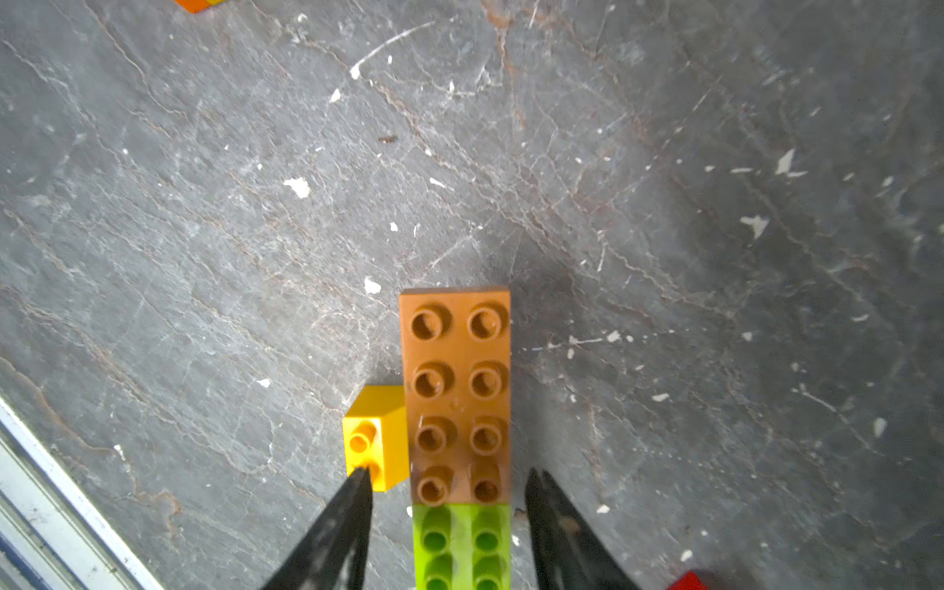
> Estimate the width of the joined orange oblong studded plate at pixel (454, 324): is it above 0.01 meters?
Yes
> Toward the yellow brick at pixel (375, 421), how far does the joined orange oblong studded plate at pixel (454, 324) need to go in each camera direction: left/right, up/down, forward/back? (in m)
0.032 meters to the left / 0.039 meters down / 0.041 meters forward
